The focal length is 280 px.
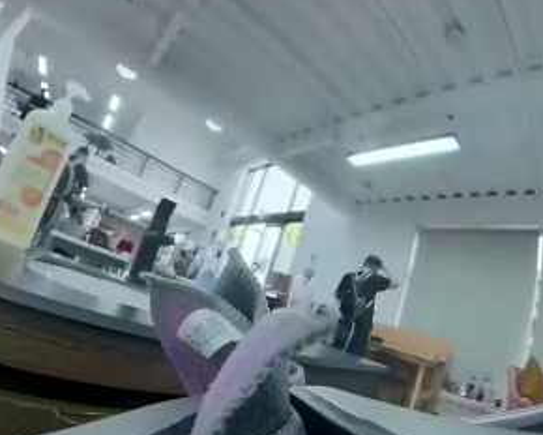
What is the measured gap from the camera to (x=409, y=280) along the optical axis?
3.950m

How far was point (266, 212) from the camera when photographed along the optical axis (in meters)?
5.147

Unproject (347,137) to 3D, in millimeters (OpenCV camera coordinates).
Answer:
(902, -959, 3317)

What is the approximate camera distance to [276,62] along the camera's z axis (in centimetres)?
263.1

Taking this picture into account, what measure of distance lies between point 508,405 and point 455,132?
272.3cm

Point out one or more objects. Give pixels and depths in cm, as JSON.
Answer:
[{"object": "cloth", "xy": [248, 428], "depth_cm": 6.7}]

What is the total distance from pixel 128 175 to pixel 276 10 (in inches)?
145.23

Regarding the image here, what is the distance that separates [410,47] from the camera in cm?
200.5

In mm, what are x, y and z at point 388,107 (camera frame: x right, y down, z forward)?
(1169, -1116, 2695)

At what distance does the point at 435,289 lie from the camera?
3.635m

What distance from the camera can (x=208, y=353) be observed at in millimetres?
94

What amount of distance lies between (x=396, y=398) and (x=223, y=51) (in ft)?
13.692

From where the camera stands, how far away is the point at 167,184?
4.807 metres

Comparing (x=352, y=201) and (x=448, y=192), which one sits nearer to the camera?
(x=448, y=192)

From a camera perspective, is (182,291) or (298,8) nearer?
(182,291)

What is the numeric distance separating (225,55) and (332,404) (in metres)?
3.170

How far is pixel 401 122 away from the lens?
2.810 metres

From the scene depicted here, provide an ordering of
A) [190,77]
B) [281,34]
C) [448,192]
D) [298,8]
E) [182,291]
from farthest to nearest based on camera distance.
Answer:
[448,192], [190,77], [281,34], [298,8], [182,291]
